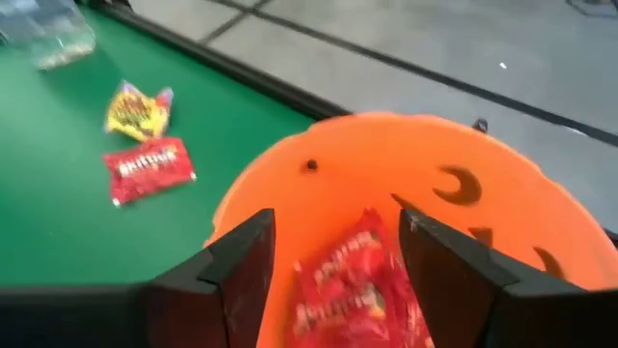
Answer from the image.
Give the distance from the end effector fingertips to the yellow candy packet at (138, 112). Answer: 34.3cm
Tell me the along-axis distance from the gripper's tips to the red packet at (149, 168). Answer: 21.4cm
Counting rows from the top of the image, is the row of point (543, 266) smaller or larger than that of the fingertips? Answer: Larger
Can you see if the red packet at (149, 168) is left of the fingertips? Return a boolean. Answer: True
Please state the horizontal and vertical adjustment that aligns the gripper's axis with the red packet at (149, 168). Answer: Left by 17.9cm and down by 5.7cm
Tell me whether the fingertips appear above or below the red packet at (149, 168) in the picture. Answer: Below
